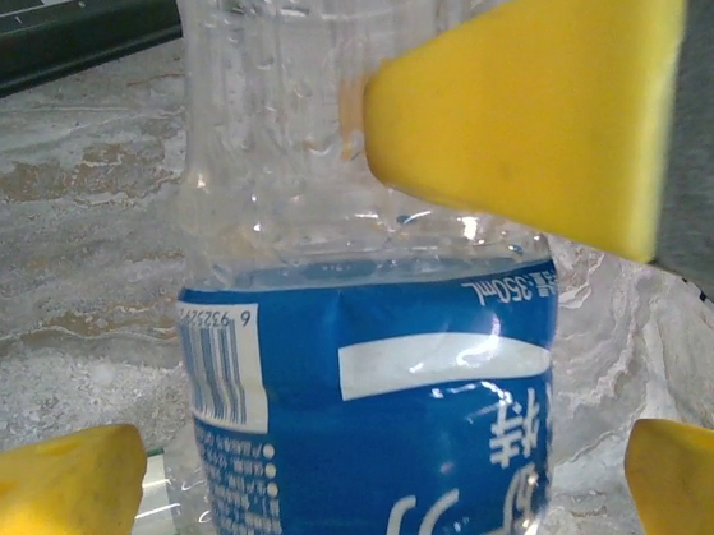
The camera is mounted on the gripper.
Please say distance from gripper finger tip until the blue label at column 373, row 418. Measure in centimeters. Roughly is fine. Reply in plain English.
Straight-line range from the fingertips to the blue label at column 373, row 418: 3 cm.
